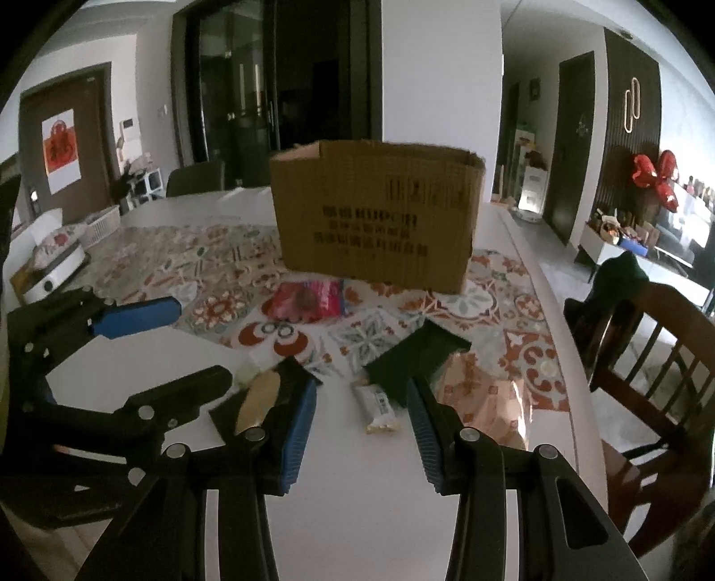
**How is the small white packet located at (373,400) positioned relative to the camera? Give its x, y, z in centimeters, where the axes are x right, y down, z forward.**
0.9, 6.8, 19.3

